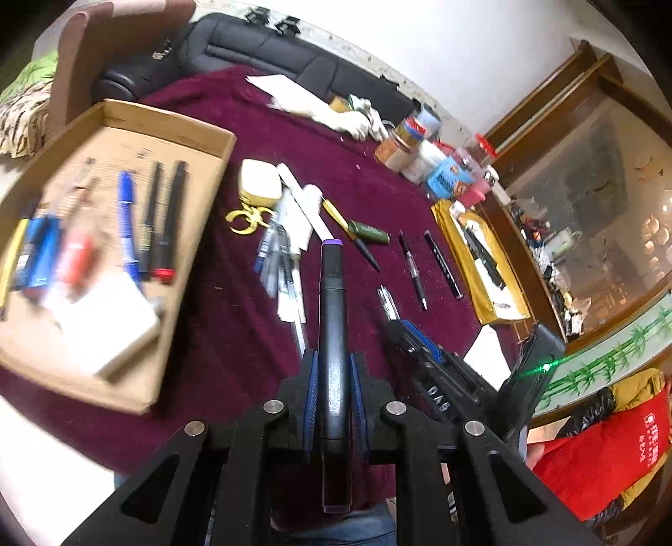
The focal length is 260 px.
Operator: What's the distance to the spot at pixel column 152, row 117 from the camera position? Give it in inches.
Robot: 8.1 inches.
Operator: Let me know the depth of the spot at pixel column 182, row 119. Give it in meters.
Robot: 0.220 meters.
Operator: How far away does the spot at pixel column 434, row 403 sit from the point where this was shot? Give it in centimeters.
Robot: 15.7 centimeters.
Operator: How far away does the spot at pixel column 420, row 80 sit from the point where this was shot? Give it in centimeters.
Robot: 128.6 centimeters.
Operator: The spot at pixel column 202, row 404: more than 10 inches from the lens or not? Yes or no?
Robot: No.
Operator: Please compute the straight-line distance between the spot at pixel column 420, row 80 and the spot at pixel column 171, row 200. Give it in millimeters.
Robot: 1916 millimeters.
